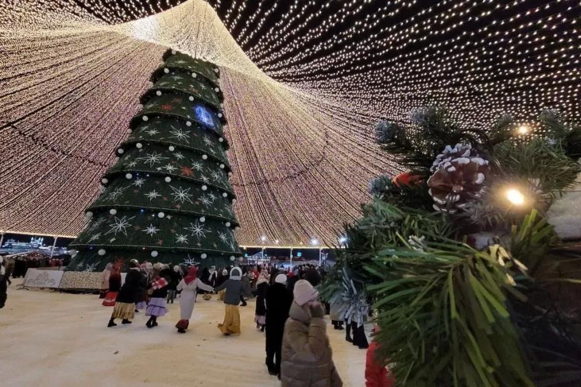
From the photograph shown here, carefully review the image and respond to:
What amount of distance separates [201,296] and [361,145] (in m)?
7.23

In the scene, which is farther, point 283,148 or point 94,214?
point 283,148

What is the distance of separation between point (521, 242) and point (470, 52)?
510 cm

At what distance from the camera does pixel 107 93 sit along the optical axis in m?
10.6

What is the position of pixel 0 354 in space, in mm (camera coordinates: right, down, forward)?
(-3368, 1871, 3406)

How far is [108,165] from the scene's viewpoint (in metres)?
14.4

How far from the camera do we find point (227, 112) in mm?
13742

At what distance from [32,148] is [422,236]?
1525cm

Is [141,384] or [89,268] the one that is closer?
[141,384]

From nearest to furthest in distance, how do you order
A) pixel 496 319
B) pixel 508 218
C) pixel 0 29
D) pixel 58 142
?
pixel 496 319, pixel 508 218, pixel 0 29, pixel 58 142

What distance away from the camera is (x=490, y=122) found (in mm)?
1111

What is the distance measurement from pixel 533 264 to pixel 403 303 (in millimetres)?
213

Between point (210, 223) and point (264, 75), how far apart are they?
4803 millimetres

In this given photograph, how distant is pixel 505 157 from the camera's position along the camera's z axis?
0.73m

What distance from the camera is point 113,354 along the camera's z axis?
364 cm

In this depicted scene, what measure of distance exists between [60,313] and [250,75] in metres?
6.60

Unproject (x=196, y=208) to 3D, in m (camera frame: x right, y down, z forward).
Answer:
(-2.89, 0.47, 9.00)

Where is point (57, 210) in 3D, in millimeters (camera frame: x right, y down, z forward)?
(-12424, 915, 15594)

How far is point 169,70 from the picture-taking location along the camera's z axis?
10766 mm

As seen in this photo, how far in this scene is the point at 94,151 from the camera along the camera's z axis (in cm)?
1333

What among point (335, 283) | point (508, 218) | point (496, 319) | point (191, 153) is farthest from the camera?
point (191, 153)

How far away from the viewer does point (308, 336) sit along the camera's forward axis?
91.8 inches

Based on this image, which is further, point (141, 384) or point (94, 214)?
point (94, 214)
